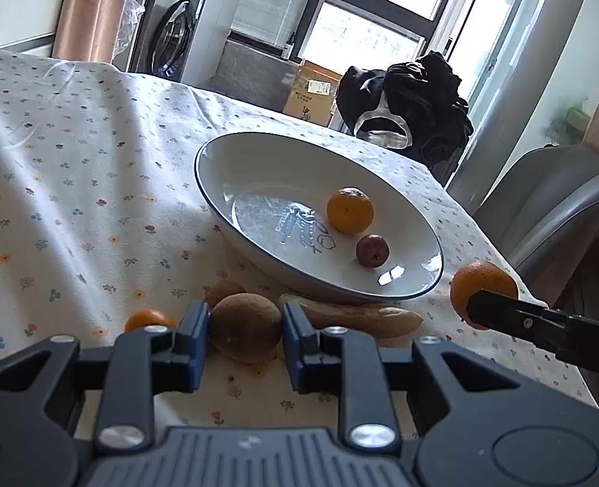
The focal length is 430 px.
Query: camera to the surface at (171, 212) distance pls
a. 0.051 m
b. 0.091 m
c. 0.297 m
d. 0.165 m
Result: c
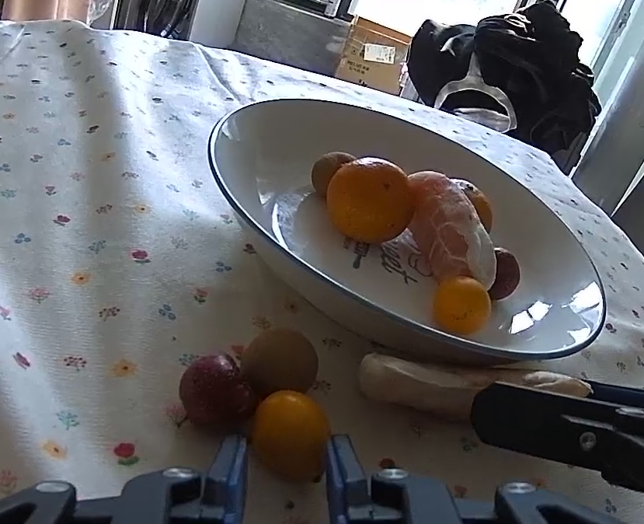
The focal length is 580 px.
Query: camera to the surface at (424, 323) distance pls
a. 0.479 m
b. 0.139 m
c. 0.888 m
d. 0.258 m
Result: d
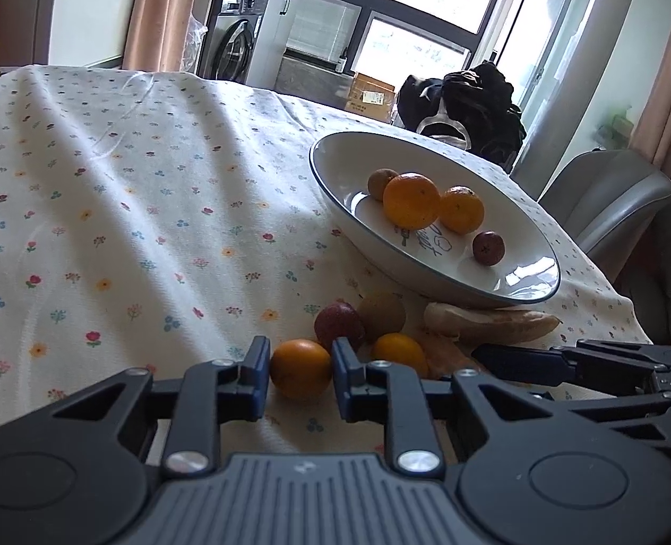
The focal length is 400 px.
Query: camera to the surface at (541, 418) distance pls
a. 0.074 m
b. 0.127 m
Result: a
